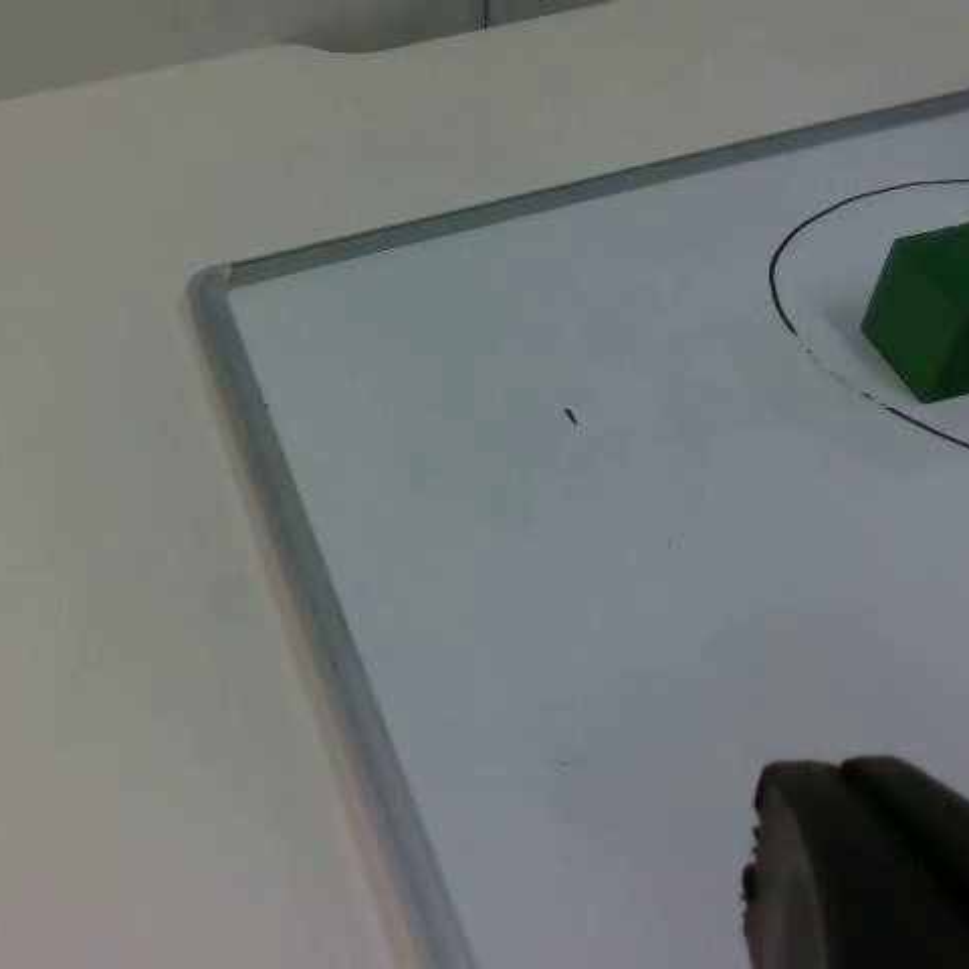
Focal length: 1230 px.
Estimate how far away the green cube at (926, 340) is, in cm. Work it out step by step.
True span ≈ 6.7 cm
Edge pixels: (926, 233), (926, 400)
Span in pixels = 400 - 233 = 167 px
Depth = focal length × true span / span in pixels = 1230 × 6.7 / 167 = 49.3 cm
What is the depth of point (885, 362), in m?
0.531
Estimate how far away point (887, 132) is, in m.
0.641
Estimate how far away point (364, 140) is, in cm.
66.8
